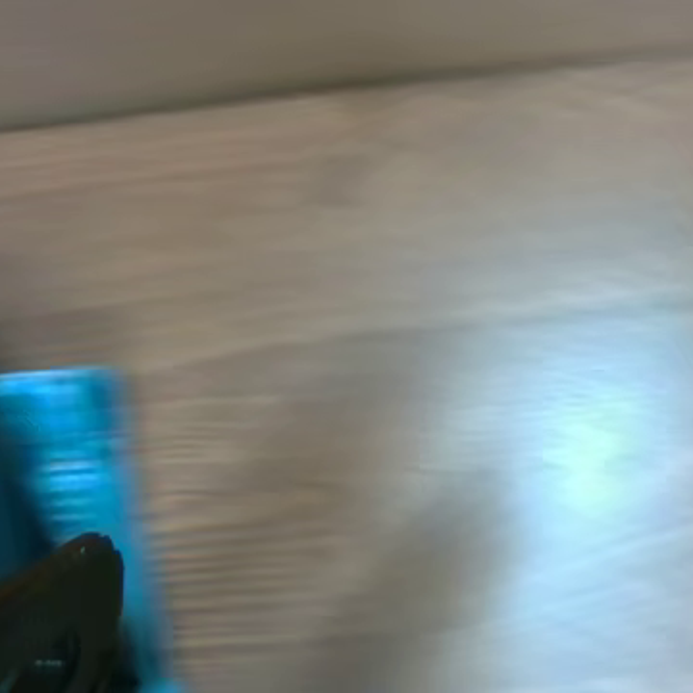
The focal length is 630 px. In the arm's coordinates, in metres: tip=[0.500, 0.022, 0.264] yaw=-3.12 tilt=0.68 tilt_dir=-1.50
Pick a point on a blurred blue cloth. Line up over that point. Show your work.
Blurred blue cloth: pixel (56, 480)
Spot straight below the gripper: (437, 510)
Error right in the picture ≈ -0.197 m
Error up in the picture ≈ 0.014 m
Picture right, in the arm's axes = (cos(yaw), sin(yaw)) = (cos(-3.12), sin(-3.12)) = (-1.000, -0.022)
Picture up, in the arm's axes = (-sin(yaw), cos(yaw)) = (0.022, -1.000)
Move = error right * picture right + error up * picture up = -0.197 * (-1.000, -0.022) + 0.014 * (0.022, -1.000) = (0.197, -0.010) m
New position = tip + move = (0.500, 0.022) + (0.197, -0.010) = (0.697, 0.012) m
Distance to move = sqrt(0.197^2 + (-0.010)^2) = 0.197 m
Lined up before the move (within 0.02 m)? 0.197 >= 0.02, so no
